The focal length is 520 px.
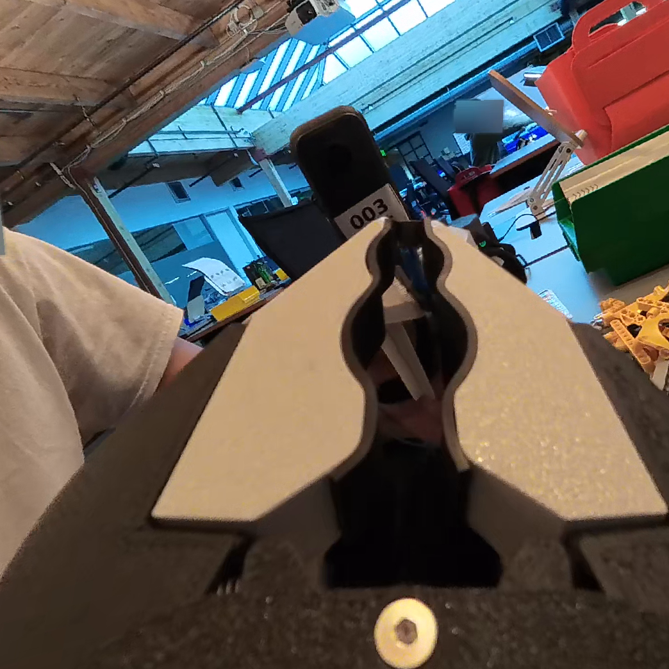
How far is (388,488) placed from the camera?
1.030 ft

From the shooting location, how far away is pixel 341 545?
31.5 centimetres

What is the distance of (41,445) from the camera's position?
15.07 inches

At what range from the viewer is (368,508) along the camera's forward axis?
0.313 metres

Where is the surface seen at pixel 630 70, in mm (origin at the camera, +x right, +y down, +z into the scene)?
(567, -504, 852)

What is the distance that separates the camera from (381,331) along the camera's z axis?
0.357 feet

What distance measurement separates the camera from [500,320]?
92 millimetres

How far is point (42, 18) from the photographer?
4.200 meters

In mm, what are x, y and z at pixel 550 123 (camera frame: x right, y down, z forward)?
(416, -404, 886)

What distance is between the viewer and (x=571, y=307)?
503 millimetres

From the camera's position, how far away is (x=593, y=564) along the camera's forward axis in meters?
0.058

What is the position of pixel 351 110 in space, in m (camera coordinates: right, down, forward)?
(0.012, -0.124, 0.271)
